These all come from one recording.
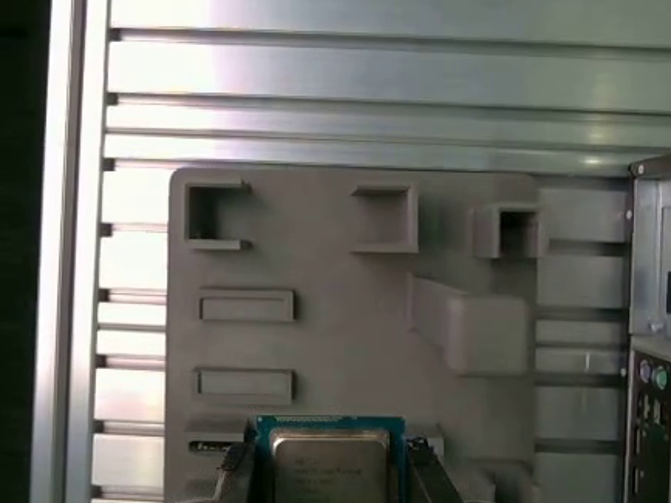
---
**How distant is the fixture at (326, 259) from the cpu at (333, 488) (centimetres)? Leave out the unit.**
21.7

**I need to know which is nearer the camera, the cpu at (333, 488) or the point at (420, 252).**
cpu at (333, 488)

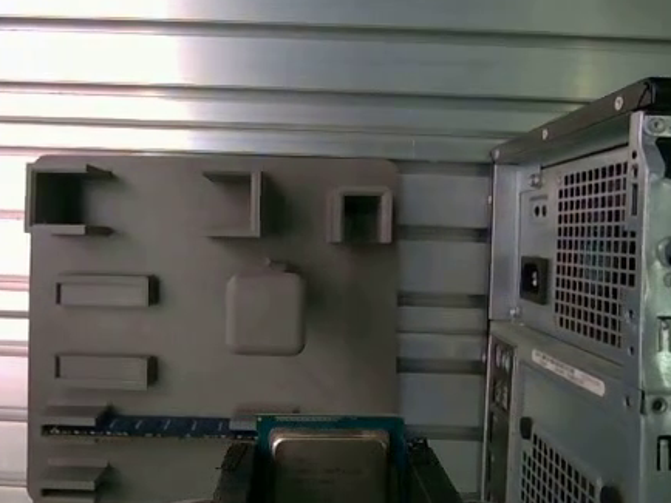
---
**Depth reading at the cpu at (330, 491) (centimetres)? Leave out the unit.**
15.3

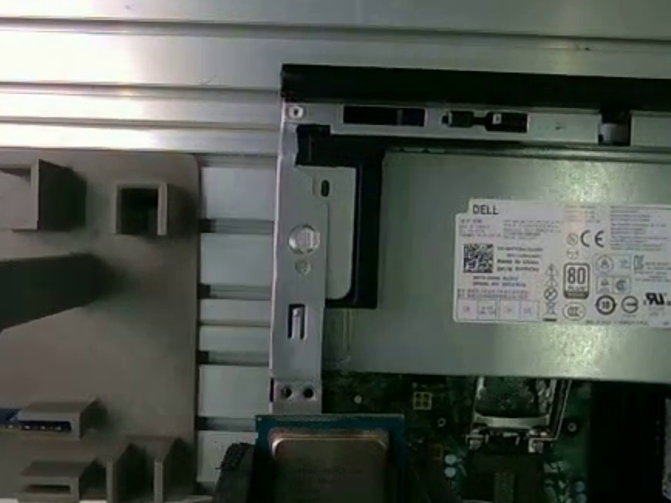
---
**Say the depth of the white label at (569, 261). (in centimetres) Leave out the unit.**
21.5

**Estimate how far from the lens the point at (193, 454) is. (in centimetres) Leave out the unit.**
36.5

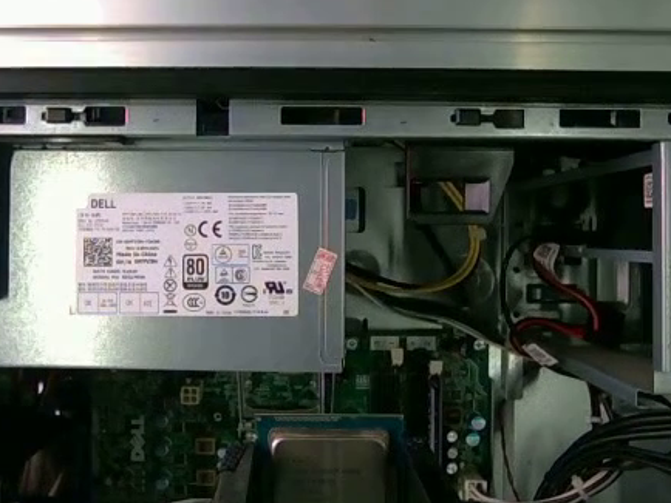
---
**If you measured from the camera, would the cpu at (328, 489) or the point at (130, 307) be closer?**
cpu at (328, 489)

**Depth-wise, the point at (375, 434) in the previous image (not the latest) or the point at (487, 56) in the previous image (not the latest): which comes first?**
point at (375, 434) in the previous image (not the latest)

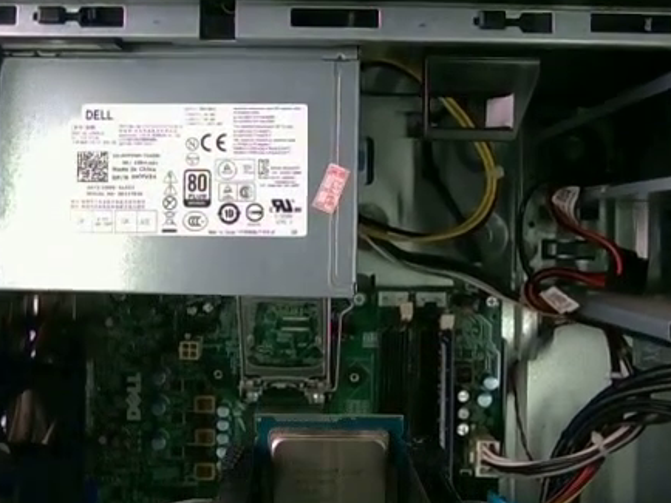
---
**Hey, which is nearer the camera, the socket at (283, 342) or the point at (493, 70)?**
point at (493, 70)

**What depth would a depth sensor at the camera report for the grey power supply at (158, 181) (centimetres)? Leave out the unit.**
19.3

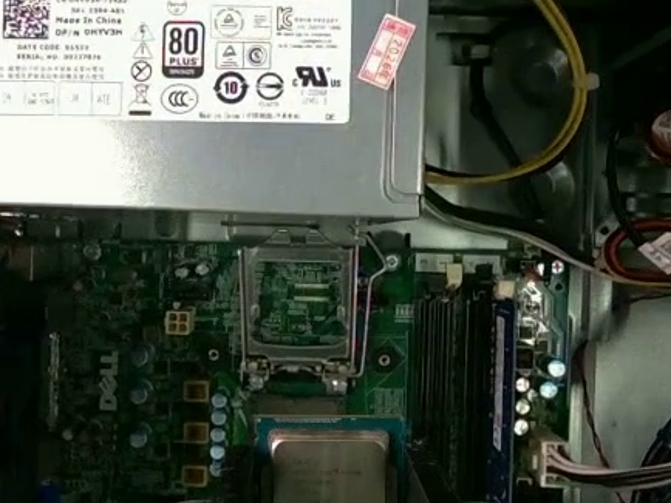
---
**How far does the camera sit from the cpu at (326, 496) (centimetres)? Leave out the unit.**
15.2

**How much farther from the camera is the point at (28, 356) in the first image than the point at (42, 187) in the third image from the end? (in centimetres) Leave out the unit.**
98.6

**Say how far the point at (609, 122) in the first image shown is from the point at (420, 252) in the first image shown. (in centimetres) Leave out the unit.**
14.1

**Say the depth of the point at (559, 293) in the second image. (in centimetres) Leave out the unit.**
30.8

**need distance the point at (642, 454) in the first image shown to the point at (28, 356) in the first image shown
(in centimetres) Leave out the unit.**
115.2

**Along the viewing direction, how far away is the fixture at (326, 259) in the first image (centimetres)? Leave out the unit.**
36.2

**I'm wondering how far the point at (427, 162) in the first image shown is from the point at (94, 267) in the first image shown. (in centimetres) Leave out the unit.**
21.1

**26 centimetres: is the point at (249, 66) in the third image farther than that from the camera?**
Yes.

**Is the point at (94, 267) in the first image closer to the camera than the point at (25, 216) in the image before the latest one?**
No.

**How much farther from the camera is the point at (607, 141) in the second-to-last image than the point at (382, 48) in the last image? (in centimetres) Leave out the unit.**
14.2

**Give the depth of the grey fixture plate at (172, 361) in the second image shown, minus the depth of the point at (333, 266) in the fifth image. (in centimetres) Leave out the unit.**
16.3

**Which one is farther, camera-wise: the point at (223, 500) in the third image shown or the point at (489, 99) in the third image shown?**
point at (489, 99) in the third image shown

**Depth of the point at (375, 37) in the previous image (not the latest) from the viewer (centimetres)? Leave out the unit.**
18.6

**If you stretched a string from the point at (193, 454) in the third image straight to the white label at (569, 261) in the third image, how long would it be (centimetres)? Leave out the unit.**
25.2

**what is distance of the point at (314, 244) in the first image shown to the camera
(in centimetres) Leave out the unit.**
36.2

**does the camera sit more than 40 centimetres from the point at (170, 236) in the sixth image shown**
No.

